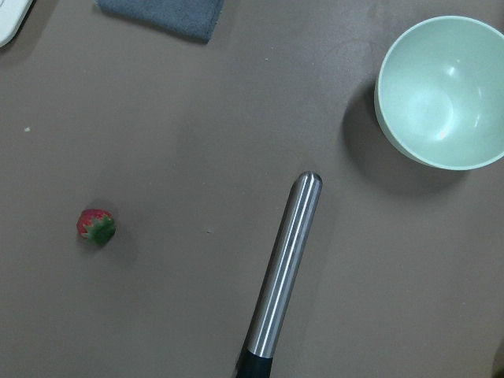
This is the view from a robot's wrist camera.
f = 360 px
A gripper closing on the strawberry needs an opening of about 32 mm.
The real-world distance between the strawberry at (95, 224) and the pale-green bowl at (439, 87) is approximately 347 mm.
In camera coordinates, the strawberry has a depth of 323 mm.
